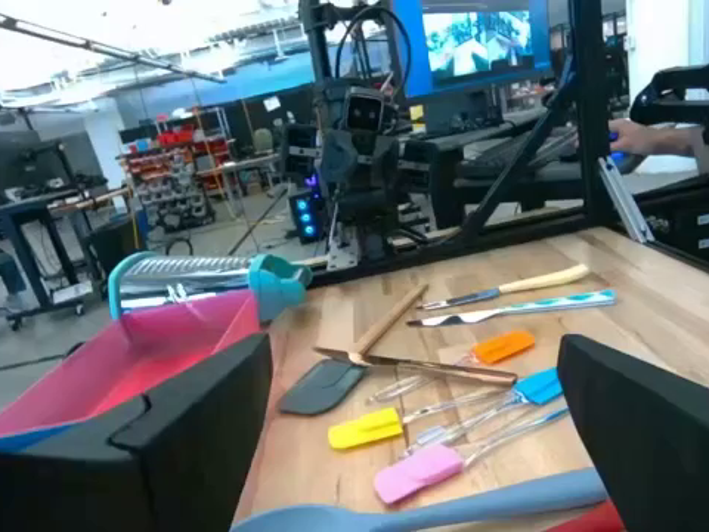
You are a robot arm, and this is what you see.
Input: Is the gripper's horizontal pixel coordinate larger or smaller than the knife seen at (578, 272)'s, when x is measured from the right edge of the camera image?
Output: Larger.
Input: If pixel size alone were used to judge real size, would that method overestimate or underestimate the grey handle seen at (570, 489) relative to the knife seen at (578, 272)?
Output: Overestimate.
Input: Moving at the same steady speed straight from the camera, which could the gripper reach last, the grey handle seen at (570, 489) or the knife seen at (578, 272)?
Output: The knife.
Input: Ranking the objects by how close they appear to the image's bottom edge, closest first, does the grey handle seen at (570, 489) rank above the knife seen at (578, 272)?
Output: Yes.
